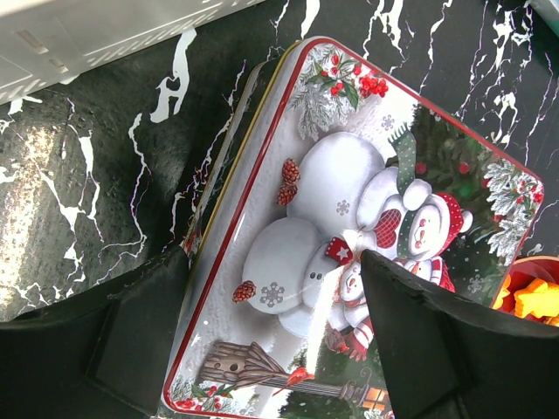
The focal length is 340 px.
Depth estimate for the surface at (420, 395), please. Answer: 9.0 cm from the camera.
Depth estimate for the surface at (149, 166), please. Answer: 17.4 cm from the camera.
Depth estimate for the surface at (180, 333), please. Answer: 13.5 cm from the camera.
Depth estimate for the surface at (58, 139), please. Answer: 15.6 cm from the camera.
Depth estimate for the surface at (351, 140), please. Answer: 14.0 cm from the camera.
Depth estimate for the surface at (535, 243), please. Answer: 32.2 cm from the camera.
